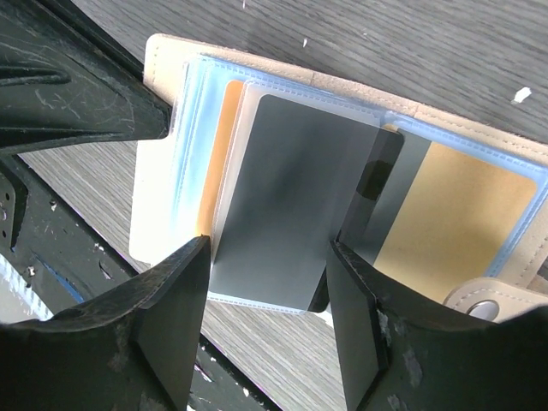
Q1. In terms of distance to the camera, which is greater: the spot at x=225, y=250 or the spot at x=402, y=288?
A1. the spot at x=225, y=250

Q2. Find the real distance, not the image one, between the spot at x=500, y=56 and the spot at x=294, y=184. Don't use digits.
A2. eight centimetres

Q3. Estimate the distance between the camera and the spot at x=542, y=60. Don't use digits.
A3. eleven centimetres

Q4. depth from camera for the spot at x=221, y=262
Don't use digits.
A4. fifteen centimetres

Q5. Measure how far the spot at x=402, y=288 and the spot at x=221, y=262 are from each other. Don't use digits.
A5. eight centimetres

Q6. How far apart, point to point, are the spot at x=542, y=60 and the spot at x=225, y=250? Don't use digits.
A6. twelve centimetres

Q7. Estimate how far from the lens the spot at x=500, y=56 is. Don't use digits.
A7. twelve centimetres

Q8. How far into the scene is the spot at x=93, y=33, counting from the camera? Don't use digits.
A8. twelve centimetres

